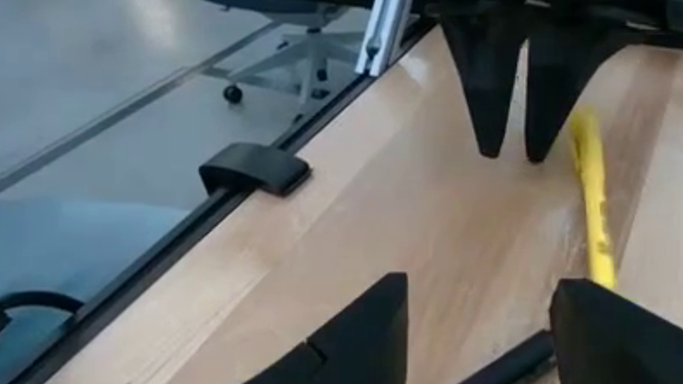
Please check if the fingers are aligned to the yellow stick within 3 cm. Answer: No
